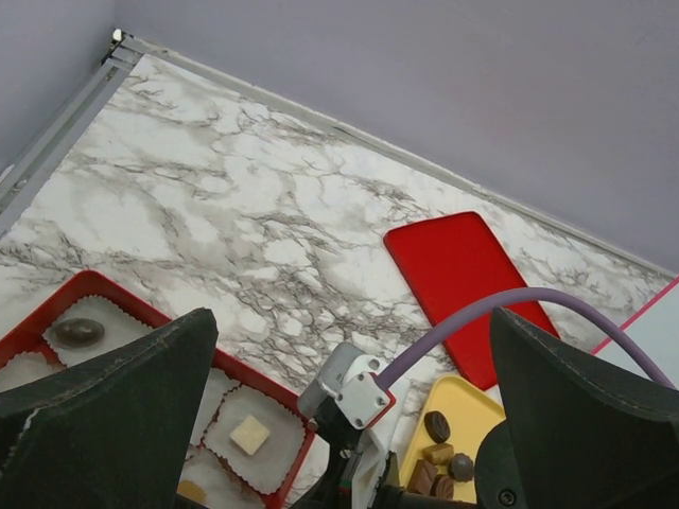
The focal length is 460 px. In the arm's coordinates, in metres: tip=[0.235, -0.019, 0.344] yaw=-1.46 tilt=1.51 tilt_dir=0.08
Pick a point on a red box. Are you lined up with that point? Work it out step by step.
Red box: pixel (23, 339)
Where the gripper would land, going straight down: (203, 490)
Error right in the picture: about -0.164 m
Error up in the picture: about 0.097 m
Picture right, in the arm's axes = (cos(yaw), sin(yaw)) = (cos(-1.46), sin(-1.46)) = (0.111, -0.994)
Picture up, in the arm's axes = (-sin(yaw), cos(yaw)) = (0.994, 0.111)
Move = error right * picture right + error up * picture up = -0.164 * (0.111, -0.994) + 0.097 * (0.994, 0.111) = (0.078, 0.174) m
New position = tip + move = (0.235, -0.019) + (0.078, 0.174) = (0.313, 0.155) m
Length of the move = sqrt(0.078^2 + 0.174^2) = 0.191 m
Lined up (within 0.02 m)? 0.191 >= 0.02, so no
